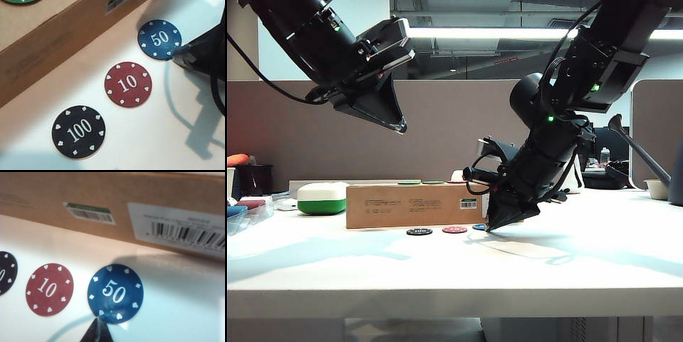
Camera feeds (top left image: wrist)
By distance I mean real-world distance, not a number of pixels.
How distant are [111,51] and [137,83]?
0.115 feet

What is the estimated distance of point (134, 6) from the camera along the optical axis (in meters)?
0.29

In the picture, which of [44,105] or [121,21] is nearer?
[44,105]

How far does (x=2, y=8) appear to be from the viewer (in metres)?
0.21

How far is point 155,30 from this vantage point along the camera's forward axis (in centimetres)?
29.0

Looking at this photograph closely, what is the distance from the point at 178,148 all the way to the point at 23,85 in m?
0.12

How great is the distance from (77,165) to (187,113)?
0.09m

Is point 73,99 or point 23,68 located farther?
point 73,99

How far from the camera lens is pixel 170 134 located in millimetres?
261

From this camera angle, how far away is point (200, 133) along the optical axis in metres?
0.26

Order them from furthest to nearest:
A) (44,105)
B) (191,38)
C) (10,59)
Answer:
(191,38) > (44,105) > (10,59)

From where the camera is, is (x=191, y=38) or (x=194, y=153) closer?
(x=194, y=153)

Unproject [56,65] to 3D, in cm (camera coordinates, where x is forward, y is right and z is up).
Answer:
(26.9, -4.4, 1.6)

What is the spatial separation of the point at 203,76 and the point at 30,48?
0.468 ft

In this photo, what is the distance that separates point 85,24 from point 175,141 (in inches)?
4.42

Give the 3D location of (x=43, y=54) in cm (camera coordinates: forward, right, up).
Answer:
(24.2, -4.8, 2.1)

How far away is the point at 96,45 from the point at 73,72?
31 millimetres

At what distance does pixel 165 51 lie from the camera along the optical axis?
0.28m

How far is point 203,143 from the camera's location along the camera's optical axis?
0.26 m

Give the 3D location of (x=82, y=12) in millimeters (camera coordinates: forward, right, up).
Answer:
(235, -21, 50)

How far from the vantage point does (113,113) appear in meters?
0.26

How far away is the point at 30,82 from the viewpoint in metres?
0.26

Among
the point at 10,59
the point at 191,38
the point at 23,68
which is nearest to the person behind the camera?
the point at 10,59
